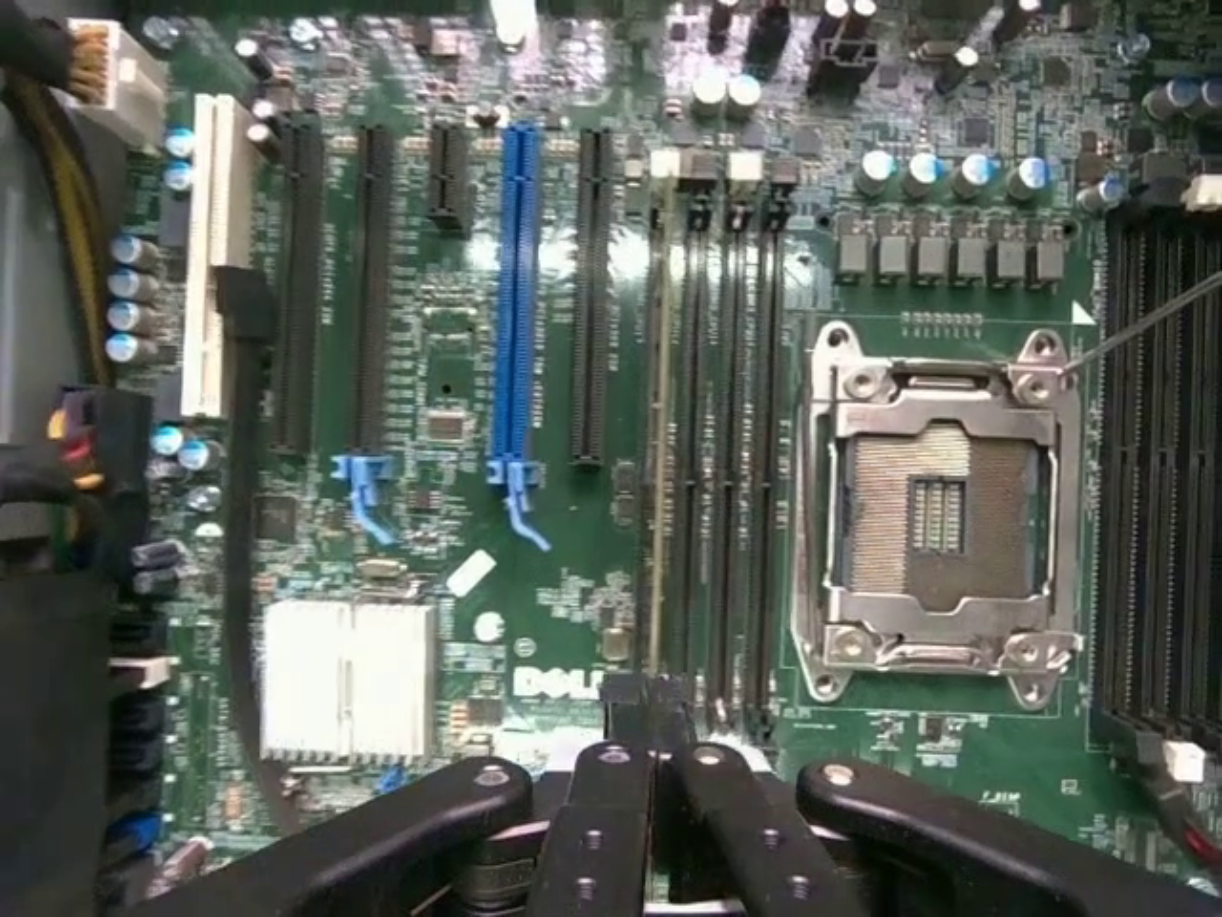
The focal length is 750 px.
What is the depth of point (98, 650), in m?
0.185
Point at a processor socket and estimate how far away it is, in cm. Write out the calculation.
Location: (940, 467)
Opposite edges: (934, 671), (946, 362)
Span in pixels = sqrt((946 - 934)^2 + (671 - 362)^2) = 309 px
True span ≈ 8.3 cm
Distance = focal length * true span / span in pixels = 750 * 8.3 / 309 = 20.1 cm
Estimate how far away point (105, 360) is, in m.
0.209
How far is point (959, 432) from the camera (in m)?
0.201
